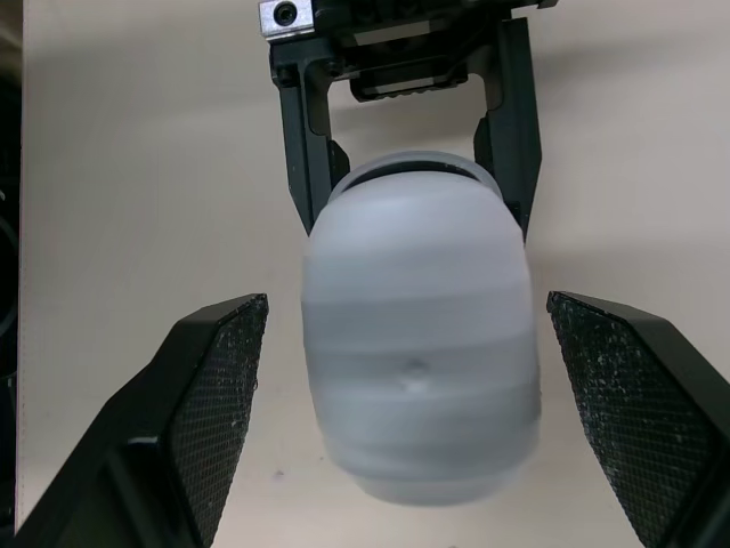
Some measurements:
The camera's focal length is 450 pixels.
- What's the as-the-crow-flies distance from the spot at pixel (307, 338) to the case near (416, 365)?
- 2.4 cm
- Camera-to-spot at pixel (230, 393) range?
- 7.7 cm
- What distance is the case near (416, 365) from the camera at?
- 8.1 cm
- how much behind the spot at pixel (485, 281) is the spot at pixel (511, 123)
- 4.0 cm
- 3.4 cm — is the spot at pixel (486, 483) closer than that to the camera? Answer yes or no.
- no
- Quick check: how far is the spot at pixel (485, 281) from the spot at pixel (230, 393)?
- 5.0 cm
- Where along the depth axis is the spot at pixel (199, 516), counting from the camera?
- 6.5 cm
